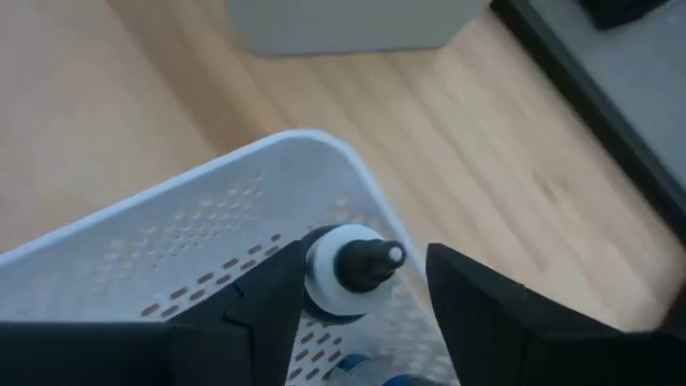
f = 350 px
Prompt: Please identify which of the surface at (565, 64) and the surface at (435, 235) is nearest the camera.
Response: The surface at (435, 235)

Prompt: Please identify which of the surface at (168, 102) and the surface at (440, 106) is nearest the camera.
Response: The surface at (168, 102)

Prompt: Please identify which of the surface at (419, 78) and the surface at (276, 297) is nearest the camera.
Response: The surface at (276, 297)

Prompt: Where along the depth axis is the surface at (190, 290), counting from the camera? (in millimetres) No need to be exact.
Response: 178 millimeters

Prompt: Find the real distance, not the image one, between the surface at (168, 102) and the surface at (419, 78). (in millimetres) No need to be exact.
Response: 177 millimeters

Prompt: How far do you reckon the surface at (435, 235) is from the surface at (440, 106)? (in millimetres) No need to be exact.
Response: 100 millimeters

